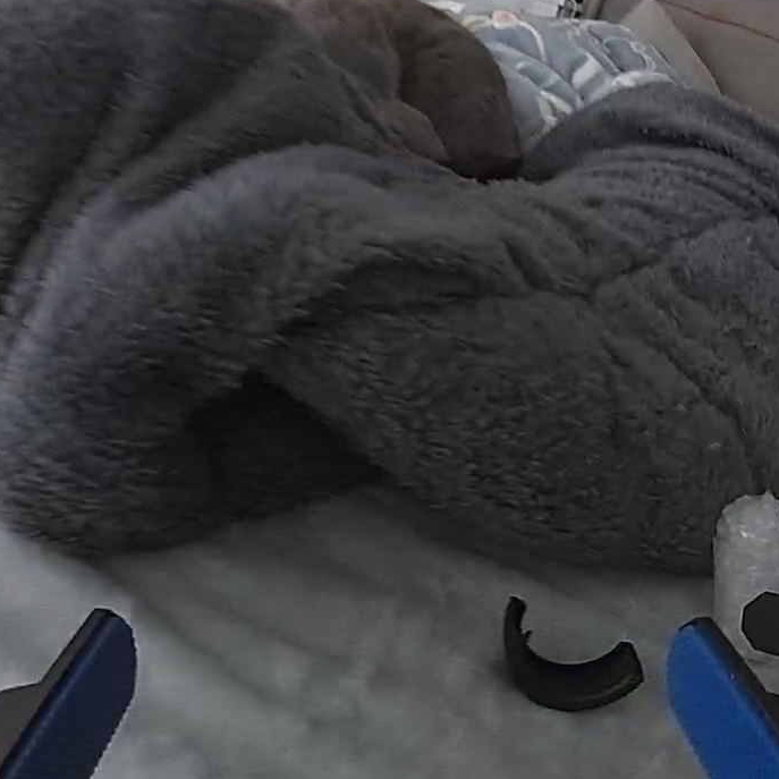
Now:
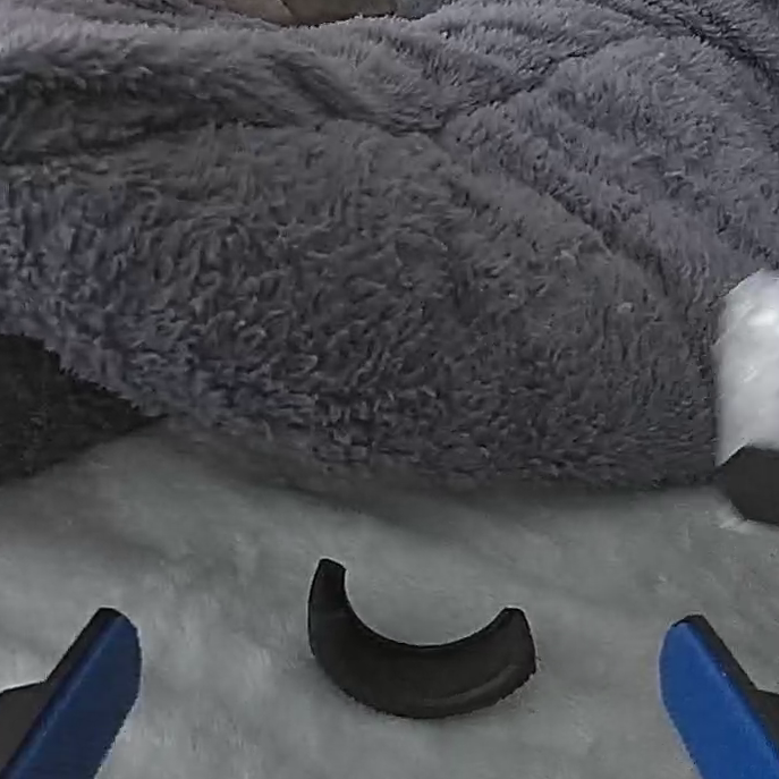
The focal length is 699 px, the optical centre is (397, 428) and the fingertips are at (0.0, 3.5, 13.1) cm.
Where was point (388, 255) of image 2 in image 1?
[581, 400]
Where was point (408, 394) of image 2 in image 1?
[582, 492]
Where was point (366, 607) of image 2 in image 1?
[528, 634]
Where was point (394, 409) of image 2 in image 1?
[572, 501]
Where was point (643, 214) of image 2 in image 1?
[728, 376]
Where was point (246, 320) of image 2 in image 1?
[507, 435]
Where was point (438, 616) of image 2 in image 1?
[573, 645]
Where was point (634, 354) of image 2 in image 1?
[716, 478]
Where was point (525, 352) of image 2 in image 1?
[650, 471]
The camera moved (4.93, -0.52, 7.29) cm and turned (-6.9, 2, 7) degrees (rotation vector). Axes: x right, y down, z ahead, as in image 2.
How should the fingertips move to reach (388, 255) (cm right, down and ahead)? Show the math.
Same point in image 1: (581, 400)
Lens distortion: small
Corrected for the turn = (581, 400) rotated by (6.9, -2, -7) degrees = (548, 295)
Disparity in x = 548 - 388 = 160 px
Pixels from centre = 548 - 397 = 151 px
Depth = (focal length · move right - pixels from centre · move ahead) / disparity = (699 · 4.93 - 151 · 7.29) / 160 = (3446.07 - 1100.79) / 160 = 2345.28 / 160 = 14.7 cm
Right of the camera = (x - centre x) · depth / focal length = (388 - 397) · 14.7 / 699 = -0.2 cm
Down from the camera = (y - centre y) · depth / focal length = (255 - 428) · 14.7 / 699 = -3.6 cm
From the fingertips = (right, down, depth) - fingertips = (-0.2, -3.6, 14.7) - (0.0, 3.5, 13.1) = (-0.2, -7.1, 1.6) cm
Between the fingers? no
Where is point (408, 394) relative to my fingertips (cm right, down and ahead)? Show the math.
Same point in image 1: (582, 492)
Lens distortion: small
Corrected for the turn = (582, 492) rotated by (6.9, -2, -7) degrees = (557, 386)
Disparity in x = 557 - 408 = 149 px
Pixels from centre = 557 - 397 = 160 px
Depth = (focal length · move right - pixels from centre · move ahead) / disparity = (699 · 4.93 - 160 · 7.29) / 149 = (3446.07 - 1166.4) / 149 = 2279.67 / 149 = 15.3 cm
Right of the camera = (x - centre x) · depth / focal length = (408 - 397) · 15.3 / 699 = 0.2 cm
Down from the camera = (y - centre y) · depth / focal length = (394 - 428) · 15.3 / 699 = -0.7 cm
From the fingertips = (right, down, depth) - fingertips = (0.2, -0.7, 15.3) - (0.0, 3.5, 13.1) = (0.2, -4.2, 2.2) cm
Between the fingers? no
